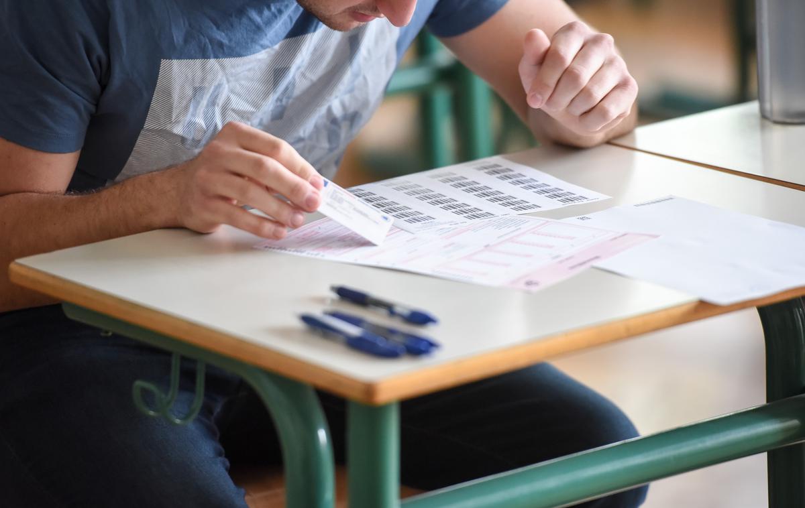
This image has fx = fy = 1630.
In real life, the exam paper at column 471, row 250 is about 33 cm long.
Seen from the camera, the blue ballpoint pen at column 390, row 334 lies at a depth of 120 cm.
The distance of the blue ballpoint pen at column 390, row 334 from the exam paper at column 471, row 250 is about 21 cm.
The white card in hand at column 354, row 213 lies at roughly 144 cm from the camera.
